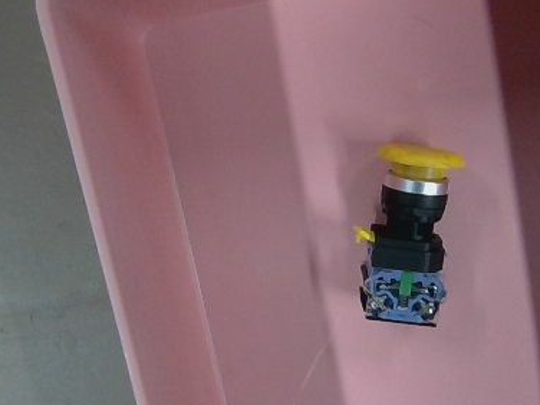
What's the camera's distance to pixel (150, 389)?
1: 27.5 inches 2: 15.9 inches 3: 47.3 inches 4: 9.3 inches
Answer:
4
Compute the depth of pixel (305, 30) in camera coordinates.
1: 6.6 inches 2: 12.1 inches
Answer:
2
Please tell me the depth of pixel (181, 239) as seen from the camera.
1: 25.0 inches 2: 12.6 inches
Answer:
2
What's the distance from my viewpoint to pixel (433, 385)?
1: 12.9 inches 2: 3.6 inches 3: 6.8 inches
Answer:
1
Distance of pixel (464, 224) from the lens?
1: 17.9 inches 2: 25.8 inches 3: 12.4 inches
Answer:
3
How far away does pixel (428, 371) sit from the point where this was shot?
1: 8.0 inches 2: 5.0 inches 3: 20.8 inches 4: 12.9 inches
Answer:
4
